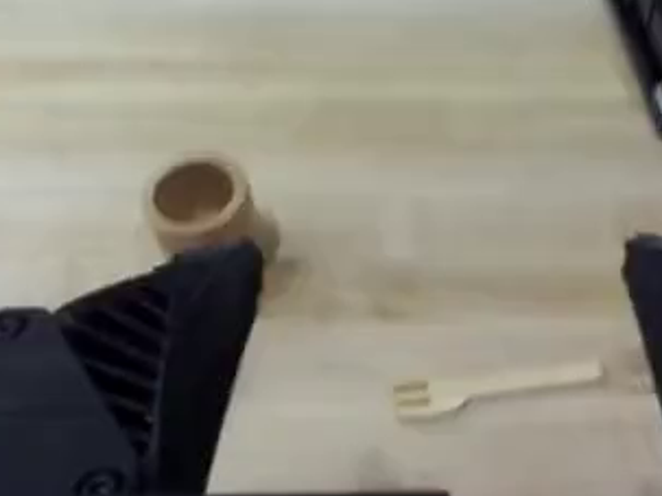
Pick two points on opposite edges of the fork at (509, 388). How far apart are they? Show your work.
Physical size ≈ 11.4 cm
Opposite edges: (394, 402), (604, 378)
Size in pixels = √((604 − 394)² + (402 − 378)²) = 211 px
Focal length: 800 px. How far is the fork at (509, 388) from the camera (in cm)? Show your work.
Distance = focal length × physical size ÷ size in pixels = 800 × 11.4 ÷ 211 = 43.2 cm
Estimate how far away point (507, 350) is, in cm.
44.2
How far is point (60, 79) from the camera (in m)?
0.577
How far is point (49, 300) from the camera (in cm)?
46.2
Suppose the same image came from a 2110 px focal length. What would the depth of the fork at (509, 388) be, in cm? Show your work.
Distance = focal length × physical size ÷ size in pixels = 2110 × 11.4 ÷ 211 = 114.0 cm
